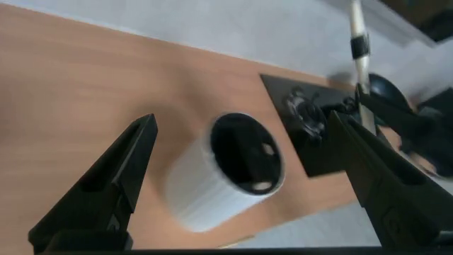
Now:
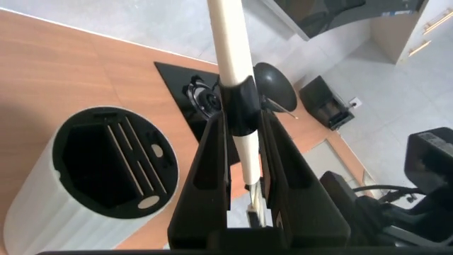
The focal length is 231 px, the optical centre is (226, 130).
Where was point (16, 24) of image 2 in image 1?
[169, 49]
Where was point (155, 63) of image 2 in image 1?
[260, 75]
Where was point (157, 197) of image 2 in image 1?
[269, 184]
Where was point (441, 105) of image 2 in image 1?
out of view
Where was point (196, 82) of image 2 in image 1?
[296, 93]
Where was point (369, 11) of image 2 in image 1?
out of view
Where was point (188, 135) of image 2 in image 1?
[287, 141]
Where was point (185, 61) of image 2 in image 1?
[288, 72]
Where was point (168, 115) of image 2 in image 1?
[270, 122]
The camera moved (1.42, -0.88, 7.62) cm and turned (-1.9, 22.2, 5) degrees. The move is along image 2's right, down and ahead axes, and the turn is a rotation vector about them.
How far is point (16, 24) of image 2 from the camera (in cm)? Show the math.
In image 1: (169, 49)
Lens distortion: too large to triangulate
Depth ≈ 48.5 cm
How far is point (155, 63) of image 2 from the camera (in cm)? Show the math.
In image 1: (260, 75)
Lens distortion: small
Corrected for the turn = (260, 75) rotated by (1.9, -22.2, -5) degrees = (164, 67)
Shift in x = 164 - 155 = 9 px, too small to triangulate
Depth ≈ 73.4 cm
